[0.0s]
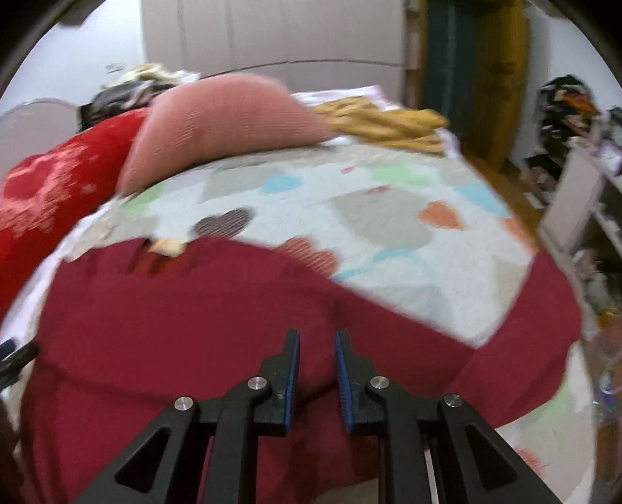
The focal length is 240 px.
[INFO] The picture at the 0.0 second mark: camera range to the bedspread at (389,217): 0.25m.
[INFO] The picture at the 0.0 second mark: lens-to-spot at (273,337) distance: 0.15m.
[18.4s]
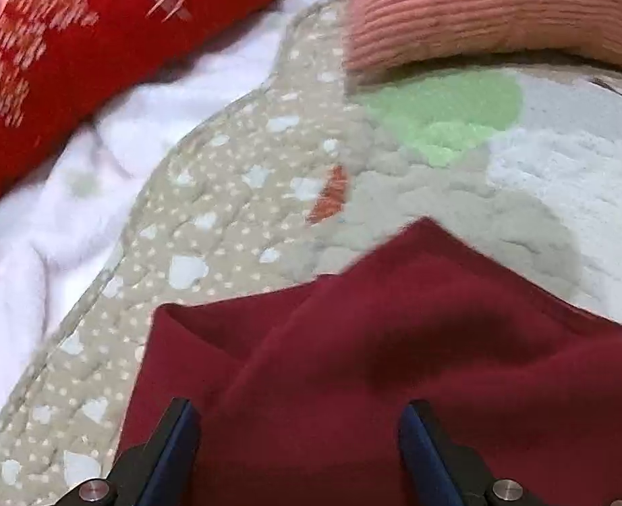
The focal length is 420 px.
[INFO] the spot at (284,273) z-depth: 0.17m.
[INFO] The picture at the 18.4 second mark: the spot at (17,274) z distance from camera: 0.18m.
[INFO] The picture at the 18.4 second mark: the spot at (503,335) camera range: 0.13m.
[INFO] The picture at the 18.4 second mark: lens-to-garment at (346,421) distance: 0.12m.
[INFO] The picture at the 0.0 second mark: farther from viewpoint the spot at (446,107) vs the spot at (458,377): The spot at (446,107).
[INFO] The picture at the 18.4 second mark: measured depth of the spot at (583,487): 0.10m.
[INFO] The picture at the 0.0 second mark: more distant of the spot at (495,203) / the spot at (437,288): The spot at (495,203).
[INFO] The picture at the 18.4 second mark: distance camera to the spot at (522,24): 0.19m.
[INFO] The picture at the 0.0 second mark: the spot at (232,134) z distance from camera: 0.37m.
